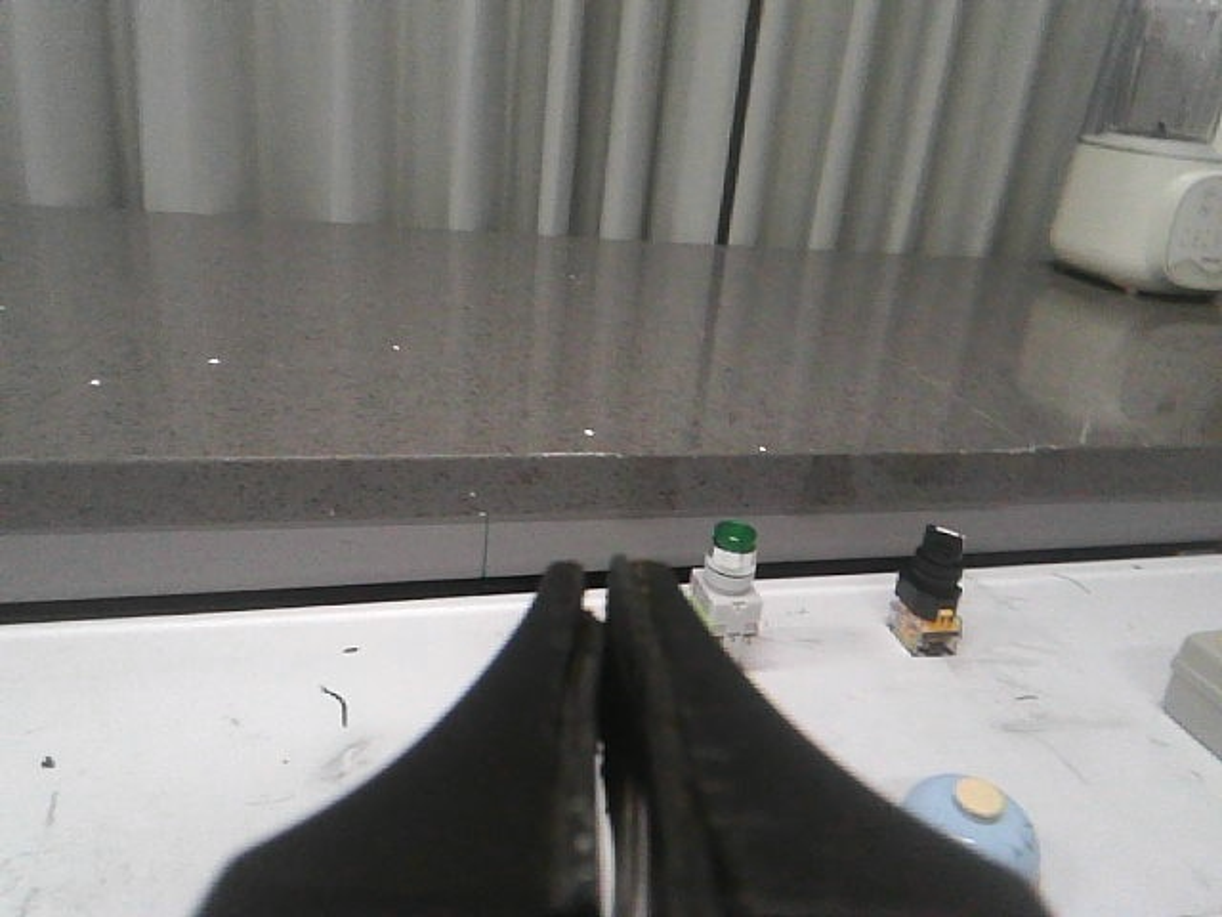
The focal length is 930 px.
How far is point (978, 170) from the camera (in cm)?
129.5
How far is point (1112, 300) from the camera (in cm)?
111.8
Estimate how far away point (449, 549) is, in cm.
56.5
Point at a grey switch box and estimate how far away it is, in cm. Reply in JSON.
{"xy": [1194, 692], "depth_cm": 51.2}
